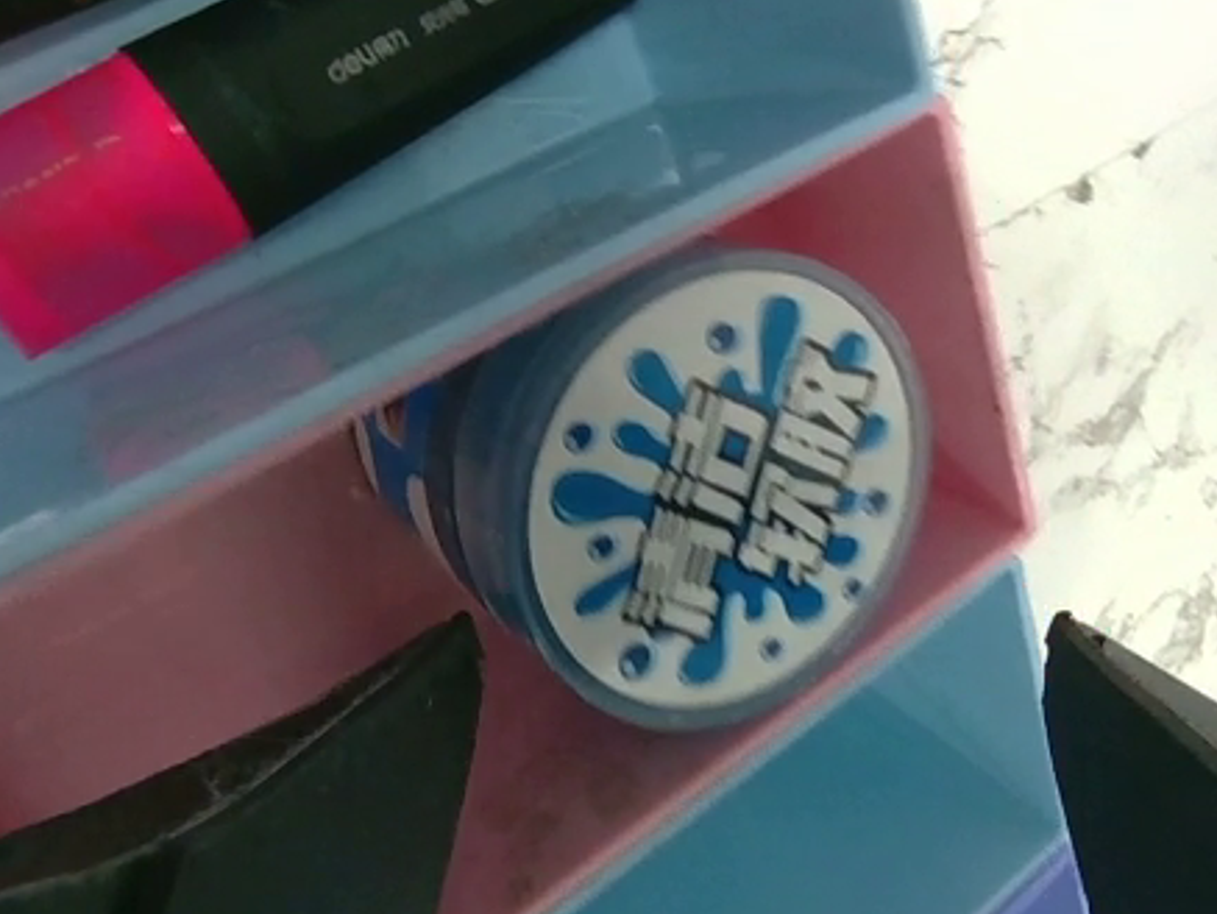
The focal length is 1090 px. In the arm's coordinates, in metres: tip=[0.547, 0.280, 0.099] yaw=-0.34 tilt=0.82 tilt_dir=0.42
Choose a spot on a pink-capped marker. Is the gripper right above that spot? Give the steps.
Pink-capped marker: pixel (388, 20)
Where the gripper would land: (754, 645)
Error right in the picture ≈ -0.022 m
Error up in the picture ≈ 0.081 m
Picture right, in the arm's axes = (cos(yaw), sin(yaw)) = (cos(-0.34), sin(-0.34)) = (0.943, -0.333)
Picture up, in the arm's axes = (-sin(yaw), cos(yaw)) = (0.333, 0.943)
Move = error right * picture right + error up * picture up = -0.022 * (0.943, -0.333) + 0.081 * (0.333, 0.943) = (0.006, 0.084) m
Target = tip + move = (0.547, 0.280) + (0.006, 0.084) = (0.553, 0.364) m
Distance to move = sqrt(0.006^2 + 0.084^2) = 0.084 m
Lined up (within 0.02 m)? 0.084 >= 0.02, so no
